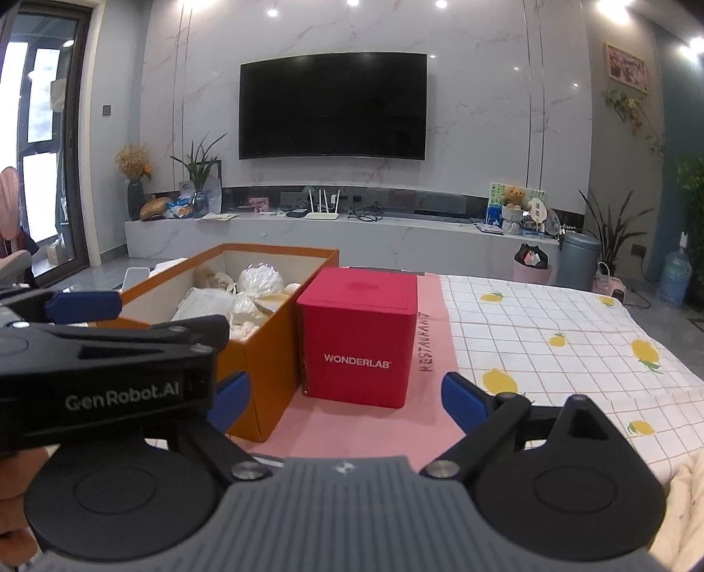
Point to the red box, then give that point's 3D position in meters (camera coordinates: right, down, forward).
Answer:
(359,339), at (0.013, 0.042, 0.322)

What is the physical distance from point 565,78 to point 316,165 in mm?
1852

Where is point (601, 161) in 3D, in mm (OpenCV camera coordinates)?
(1770, -936, 1627)

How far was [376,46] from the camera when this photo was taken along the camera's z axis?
1650 mm

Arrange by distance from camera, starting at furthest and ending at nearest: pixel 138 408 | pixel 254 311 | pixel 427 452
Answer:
pixel 254 311 > pixel 427 452 > pixel 138 408

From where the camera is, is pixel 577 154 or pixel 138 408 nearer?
pixel 138 408

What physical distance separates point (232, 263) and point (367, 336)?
13.42 inches

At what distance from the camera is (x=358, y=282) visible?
37.1 centimetres

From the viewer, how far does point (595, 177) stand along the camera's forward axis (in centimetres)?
168.6

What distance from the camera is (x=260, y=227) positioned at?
199.7 centimetres

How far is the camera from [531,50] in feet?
4.720

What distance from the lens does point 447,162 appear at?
1.888 m

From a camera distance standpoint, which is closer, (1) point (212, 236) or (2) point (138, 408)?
(2) point (138, 408)

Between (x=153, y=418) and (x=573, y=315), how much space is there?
711 millimetres

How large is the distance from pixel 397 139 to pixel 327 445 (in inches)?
73.82

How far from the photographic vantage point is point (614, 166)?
1.611m

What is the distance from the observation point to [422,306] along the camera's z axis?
59.2 cm

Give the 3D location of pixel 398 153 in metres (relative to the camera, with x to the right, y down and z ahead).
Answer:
(0.314, -0.856, 1.832)
